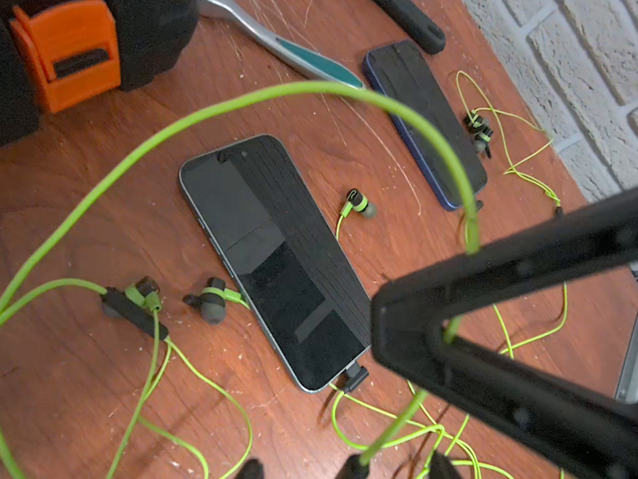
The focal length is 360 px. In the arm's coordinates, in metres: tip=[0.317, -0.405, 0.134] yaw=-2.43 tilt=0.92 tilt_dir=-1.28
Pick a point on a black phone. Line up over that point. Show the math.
Black phone: at (273, 261)
Where the gripper would land: (248, 435)
Error right in the image ~ 0.005 m
Error up in the image ~ 0.090 m
Image right, in the arm's axes = (cos(yaw), sin(yaw)) = (cos(-2.43), sin(-2.43)) = (-0.757, -0.653)
Image up, in the arm's axes = (-sin(yaw), cos(yaw)) = (0.653, -0.757)
Move = error right * image right + error up * image up = 0.005 * (-0.757, -0.653) + 0.090 * (0.653, -0.757) = (0.055, -0.071) m
Goal = tip + move = (0.317, -0.405) + (0.055, -0.071) = (0.372, -0.476) m
Length of the move = sqrt(0.055**2 + (-0.071)**2) = 0.090 m
Lined up before the move (within 0.02 m)? 0.090 >= 0.02, so no
